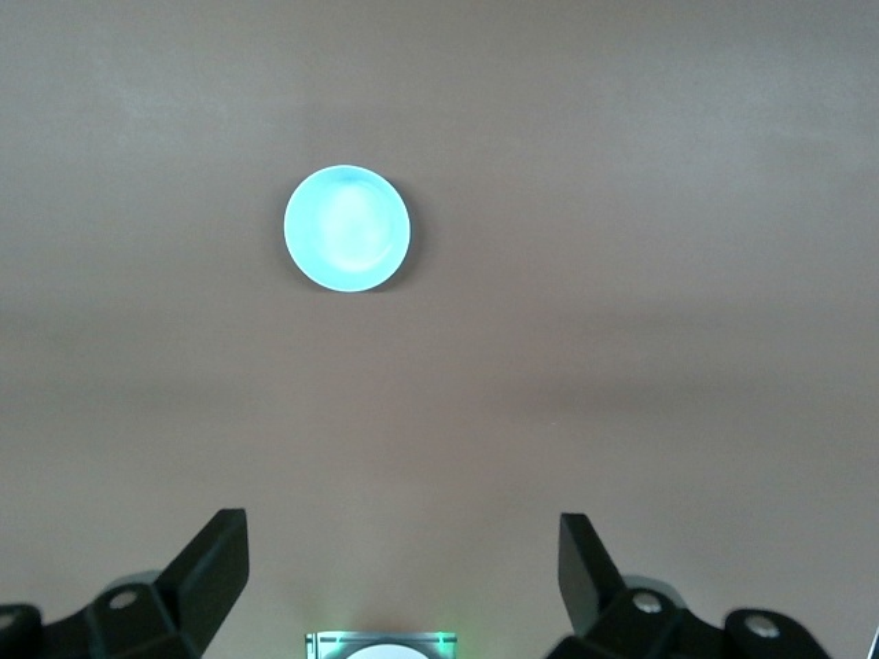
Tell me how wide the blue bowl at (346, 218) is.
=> 12.1 cm
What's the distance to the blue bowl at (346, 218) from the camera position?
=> 54.4 cm
